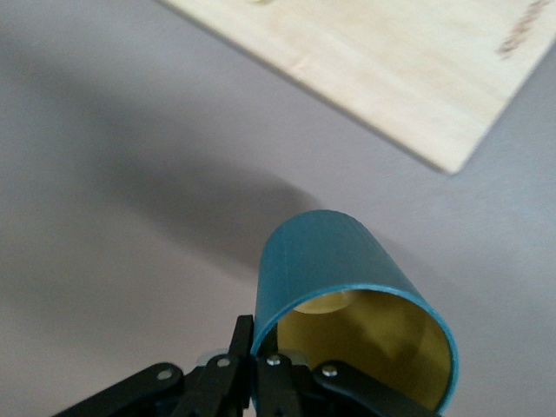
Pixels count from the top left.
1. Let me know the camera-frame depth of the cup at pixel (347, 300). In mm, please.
213 mm
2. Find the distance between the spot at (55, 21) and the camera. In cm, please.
27.5 cm
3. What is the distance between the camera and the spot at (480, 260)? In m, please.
0.283 m
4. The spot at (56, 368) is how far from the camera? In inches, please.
13.8 in
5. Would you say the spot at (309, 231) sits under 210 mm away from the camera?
yes
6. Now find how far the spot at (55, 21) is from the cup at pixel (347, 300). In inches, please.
12.5 in
